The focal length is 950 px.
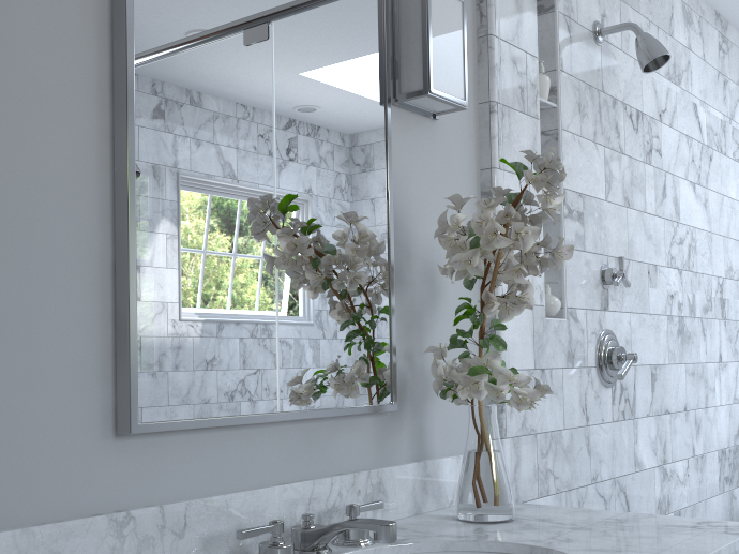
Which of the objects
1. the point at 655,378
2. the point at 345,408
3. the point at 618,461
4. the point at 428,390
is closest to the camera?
the point at 345,408

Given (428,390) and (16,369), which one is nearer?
(16,369)

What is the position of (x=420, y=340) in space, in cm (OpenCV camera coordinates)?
(11, 14, 207)

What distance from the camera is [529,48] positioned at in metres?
6.13

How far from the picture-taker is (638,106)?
6083 mm

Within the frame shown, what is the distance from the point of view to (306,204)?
69.0 inches

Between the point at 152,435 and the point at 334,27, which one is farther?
the point at 334,27

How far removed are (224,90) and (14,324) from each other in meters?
0.55

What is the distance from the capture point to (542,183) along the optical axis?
174 centimetres

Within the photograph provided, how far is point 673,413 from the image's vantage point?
524 cm

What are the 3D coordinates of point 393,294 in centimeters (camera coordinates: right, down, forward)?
(5, 4, 195)

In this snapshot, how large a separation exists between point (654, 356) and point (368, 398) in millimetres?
3816

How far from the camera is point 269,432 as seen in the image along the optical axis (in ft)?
5.46

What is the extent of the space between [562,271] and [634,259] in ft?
1.51

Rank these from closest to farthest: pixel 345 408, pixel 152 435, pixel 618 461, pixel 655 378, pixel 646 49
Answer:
pixel 152 435 → pixel 345 408 → pixel 618 461 → pixel 655 378 → pixel 646 49

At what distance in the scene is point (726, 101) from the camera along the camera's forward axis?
6512mm

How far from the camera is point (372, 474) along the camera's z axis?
1.86 meters

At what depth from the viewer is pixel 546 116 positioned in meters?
6.00

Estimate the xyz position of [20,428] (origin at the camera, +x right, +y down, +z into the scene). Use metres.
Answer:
(-0.48, 0.21, 1.27)

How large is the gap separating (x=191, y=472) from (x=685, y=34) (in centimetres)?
585

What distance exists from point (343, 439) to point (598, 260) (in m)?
3.93

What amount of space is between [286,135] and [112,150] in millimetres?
380
